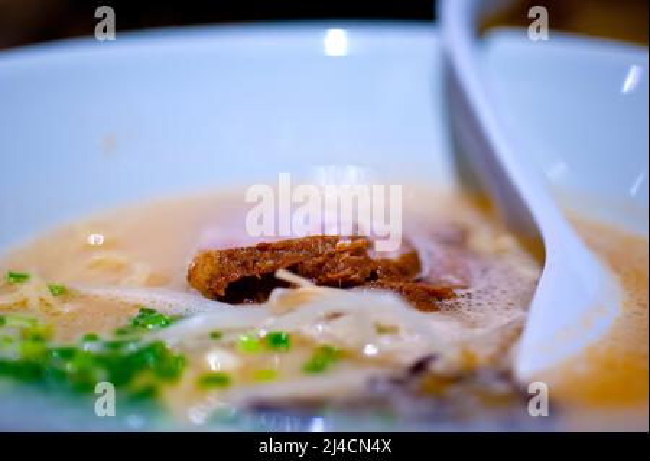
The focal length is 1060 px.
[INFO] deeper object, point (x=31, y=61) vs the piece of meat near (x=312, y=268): Point (x=31, y=61)
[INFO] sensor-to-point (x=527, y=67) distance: 35.8 centimeters
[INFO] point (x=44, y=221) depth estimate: 30.9 centimeters
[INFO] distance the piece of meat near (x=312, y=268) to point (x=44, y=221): 9.7 centimeters
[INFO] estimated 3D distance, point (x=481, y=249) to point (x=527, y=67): 8.4 centimeters
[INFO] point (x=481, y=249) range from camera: 30.5 centimeters
